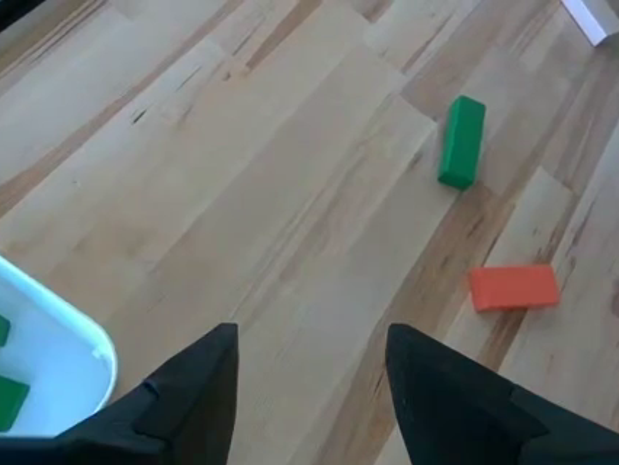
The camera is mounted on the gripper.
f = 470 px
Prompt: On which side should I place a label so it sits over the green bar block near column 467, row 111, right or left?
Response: Right

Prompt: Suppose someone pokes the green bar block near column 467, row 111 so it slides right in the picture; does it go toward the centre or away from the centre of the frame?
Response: Away from the centre

